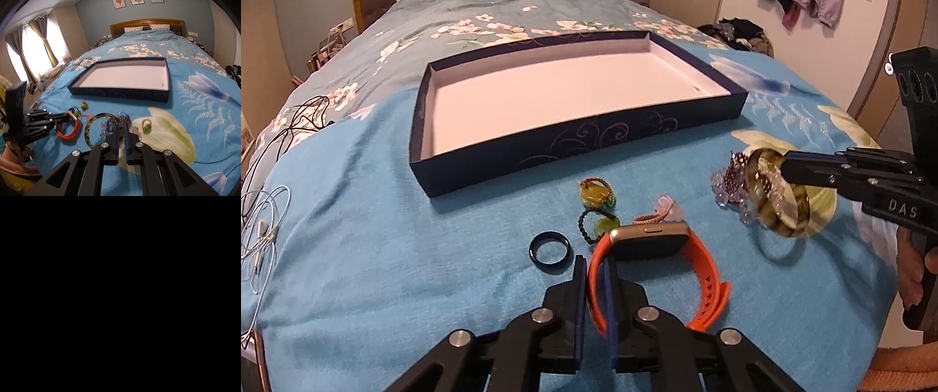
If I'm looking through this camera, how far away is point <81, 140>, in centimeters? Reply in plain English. I'd say 15.9 cm.
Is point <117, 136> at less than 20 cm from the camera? Yes
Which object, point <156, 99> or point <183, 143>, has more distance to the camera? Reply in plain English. Point <156, 99> is further.
